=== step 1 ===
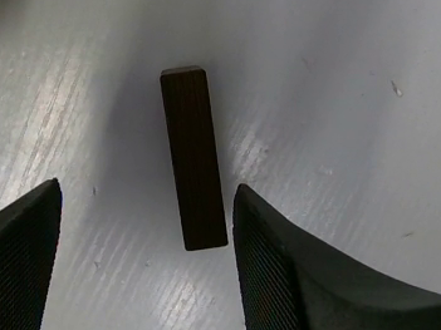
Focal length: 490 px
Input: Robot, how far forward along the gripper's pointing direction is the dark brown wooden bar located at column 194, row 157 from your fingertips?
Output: roughly 0.5in
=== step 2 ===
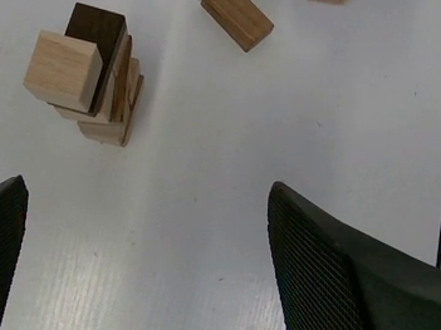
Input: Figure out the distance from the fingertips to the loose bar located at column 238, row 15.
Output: roughly 11.6in
